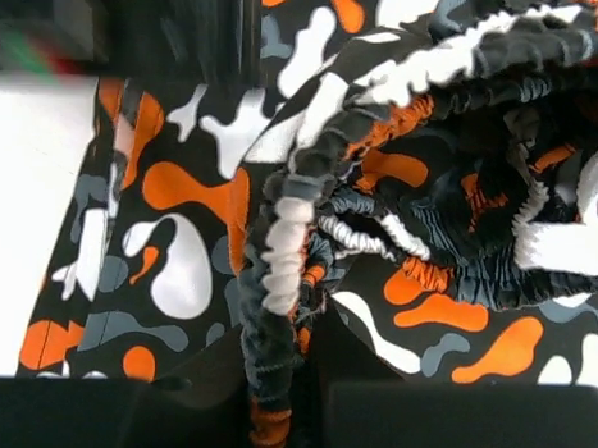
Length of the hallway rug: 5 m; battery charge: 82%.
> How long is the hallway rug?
The hallway rug is 5 m long.
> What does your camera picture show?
It shows a close-up of bunched fabric with orange, white and grey blobs on black, with a scrunched edge running across it.
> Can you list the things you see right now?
I see a patterned cloth with a gathered, elastic-looking edge, a white surface at the left, and dark gripper parts at the edge of the view.
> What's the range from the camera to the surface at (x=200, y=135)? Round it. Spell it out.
twenty-five centimetres
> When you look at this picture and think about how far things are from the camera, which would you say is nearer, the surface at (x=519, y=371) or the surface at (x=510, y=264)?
the surface at (x=510, y=264)
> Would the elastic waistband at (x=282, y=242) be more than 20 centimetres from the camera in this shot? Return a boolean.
false
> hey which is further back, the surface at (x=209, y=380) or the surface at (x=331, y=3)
the surface at (x=331, y=3)
